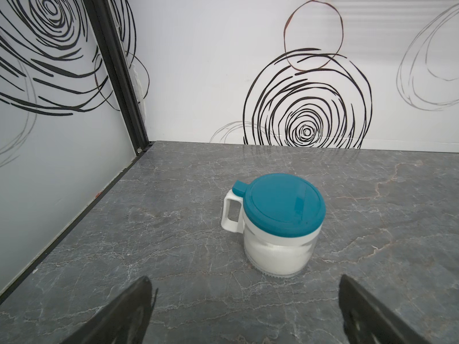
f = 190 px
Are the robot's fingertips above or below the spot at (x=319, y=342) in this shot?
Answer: In the shot, the robot's fingertips are above the spot at (x=319, y=342).
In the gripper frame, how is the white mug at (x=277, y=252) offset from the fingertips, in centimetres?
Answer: The gripper should go 3.2 centimetres to the right, 6.1 centimetres down and 7.5 centimetres forward.
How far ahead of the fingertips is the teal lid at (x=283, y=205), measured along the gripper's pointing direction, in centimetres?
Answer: About 9.6 centimetres, forward only.
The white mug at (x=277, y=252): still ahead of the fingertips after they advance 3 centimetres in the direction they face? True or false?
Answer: true
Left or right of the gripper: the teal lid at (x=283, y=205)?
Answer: Looks like right.
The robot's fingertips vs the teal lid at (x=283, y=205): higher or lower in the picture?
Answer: The robot's fingertips are lower in the picture.
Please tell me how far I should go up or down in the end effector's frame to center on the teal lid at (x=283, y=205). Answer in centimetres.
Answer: The up/down move of the end effector in its own frame that lines it up with the teal lid at (x=283, y=205) is 2.4 centimetres down.
